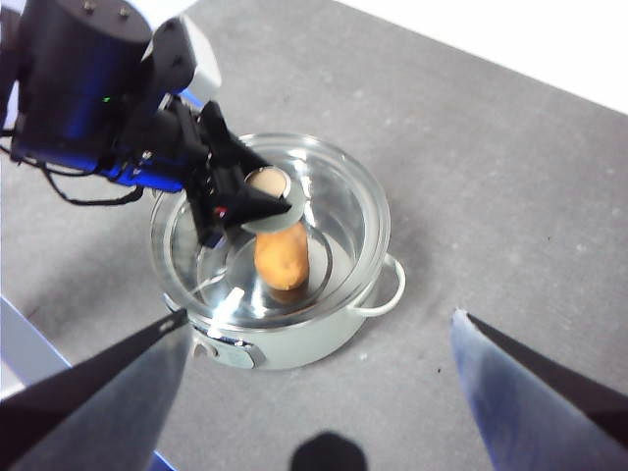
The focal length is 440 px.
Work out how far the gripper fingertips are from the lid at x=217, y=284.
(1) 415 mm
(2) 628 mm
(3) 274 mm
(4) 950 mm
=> (1)
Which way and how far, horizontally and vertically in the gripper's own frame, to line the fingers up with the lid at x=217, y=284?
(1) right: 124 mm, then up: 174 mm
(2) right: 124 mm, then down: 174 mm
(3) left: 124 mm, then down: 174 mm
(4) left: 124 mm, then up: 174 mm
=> (3)
